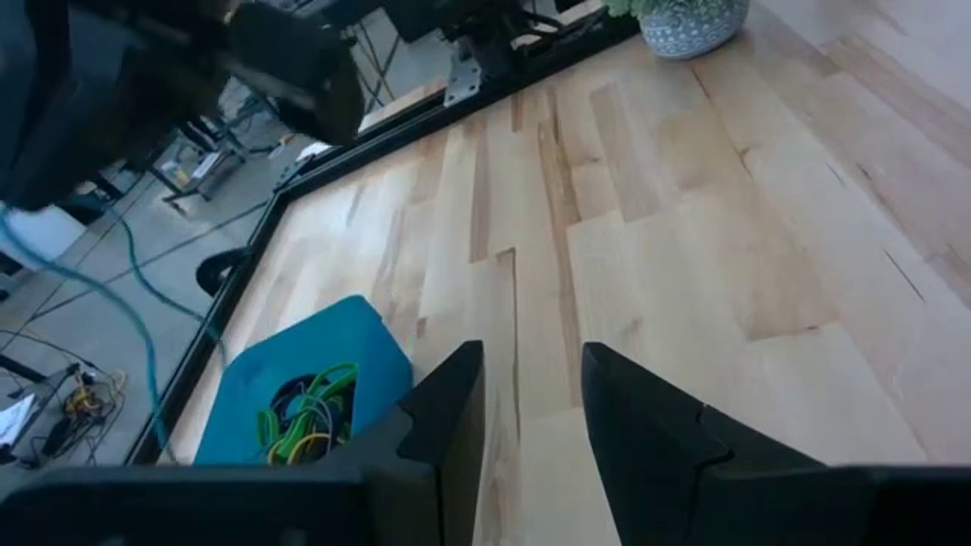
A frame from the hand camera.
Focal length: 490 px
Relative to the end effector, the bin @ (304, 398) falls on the left.
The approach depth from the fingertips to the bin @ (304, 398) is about 7.6 in.
